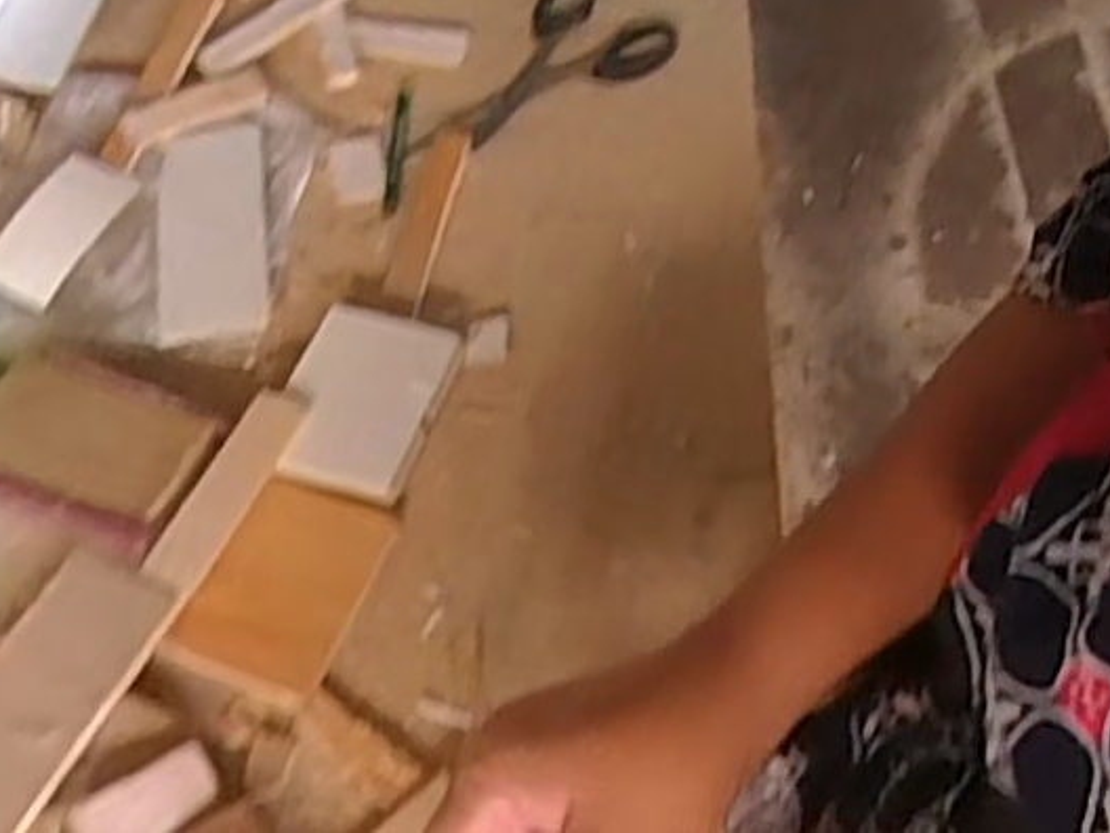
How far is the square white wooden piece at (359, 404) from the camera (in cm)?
57.1
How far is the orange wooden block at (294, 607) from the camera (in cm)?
52.8
